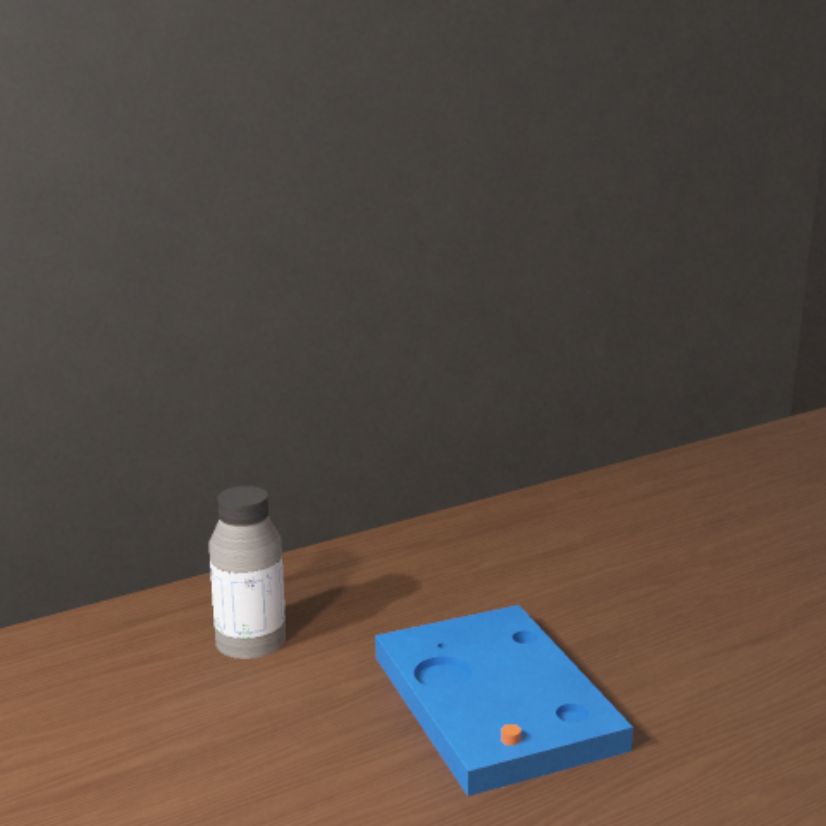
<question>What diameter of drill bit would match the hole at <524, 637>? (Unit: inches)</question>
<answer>0.6 inches</answer>
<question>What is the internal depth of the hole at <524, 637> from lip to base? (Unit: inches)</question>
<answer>0.3 inches</answer>
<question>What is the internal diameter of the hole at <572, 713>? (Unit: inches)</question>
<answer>0.7 inches</answer>
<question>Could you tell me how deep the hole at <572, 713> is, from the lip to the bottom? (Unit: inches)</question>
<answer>0.2 inches</answer>
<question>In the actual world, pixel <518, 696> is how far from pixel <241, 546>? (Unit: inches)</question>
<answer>7.5 inches</answer>
